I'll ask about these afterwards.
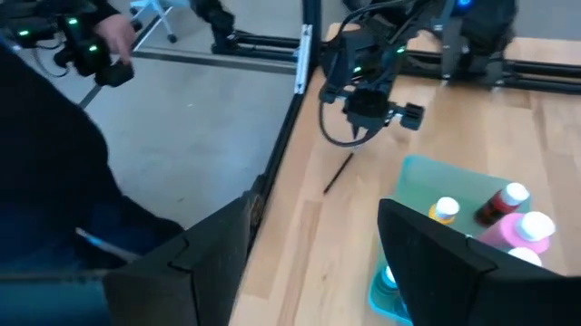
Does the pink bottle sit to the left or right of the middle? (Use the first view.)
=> Right
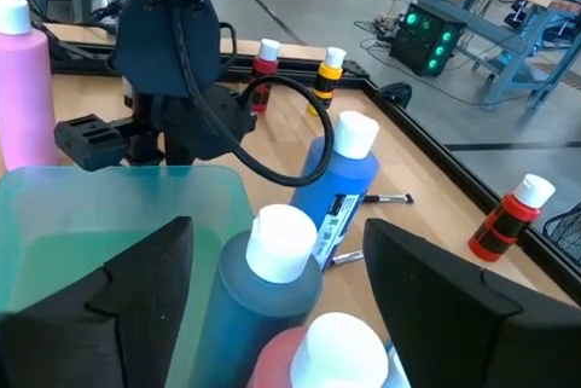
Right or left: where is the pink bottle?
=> Left
